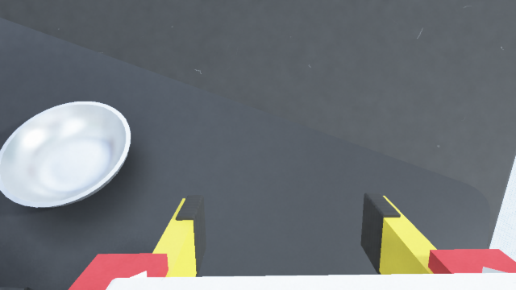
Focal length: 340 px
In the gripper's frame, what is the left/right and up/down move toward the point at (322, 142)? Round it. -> Right 0.04 m / up 0.00 m.
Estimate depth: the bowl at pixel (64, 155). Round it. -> Around 0.25 m.
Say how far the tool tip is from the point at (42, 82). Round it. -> Around 0.28 m.
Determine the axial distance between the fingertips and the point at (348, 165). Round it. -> Around 0.11 m.
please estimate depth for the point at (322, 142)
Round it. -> Around 0.26 m.
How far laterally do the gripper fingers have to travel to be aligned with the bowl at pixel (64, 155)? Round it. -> Left 0.16 m.
